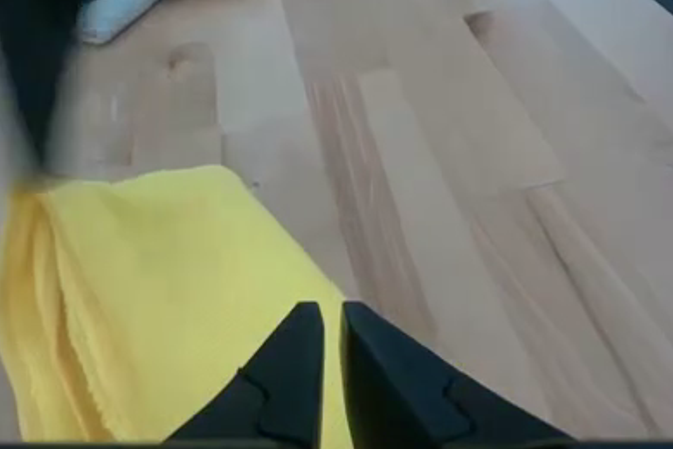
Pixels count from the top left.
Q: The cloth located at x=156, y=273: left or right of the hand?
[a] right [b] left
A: b
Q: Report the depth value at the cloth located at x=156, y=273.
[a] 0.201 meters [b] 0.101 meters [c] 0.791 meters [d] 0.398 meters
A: a
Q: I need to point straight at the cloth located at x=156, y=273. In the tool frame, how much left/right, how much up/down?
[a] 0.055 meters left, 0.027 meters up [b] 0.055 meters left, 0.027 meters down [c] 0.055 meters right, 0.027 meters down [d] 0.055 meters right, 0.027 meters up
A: b
